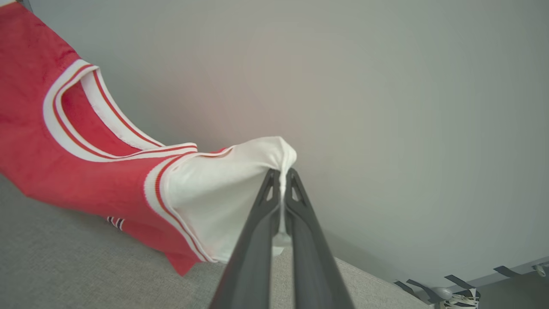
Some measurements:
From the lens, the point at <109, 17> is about 29 cm away.
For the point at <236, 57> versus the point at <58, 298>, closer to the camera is the point at <58, 298>.
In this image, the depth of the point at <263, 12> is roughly 24 cm.
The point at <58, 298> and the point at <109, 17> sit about 34 cm from each other.
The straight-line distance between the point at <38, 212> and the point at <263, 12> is 32 cm.
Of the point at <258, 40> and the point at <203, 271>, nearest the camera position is the point at <203, 271>.
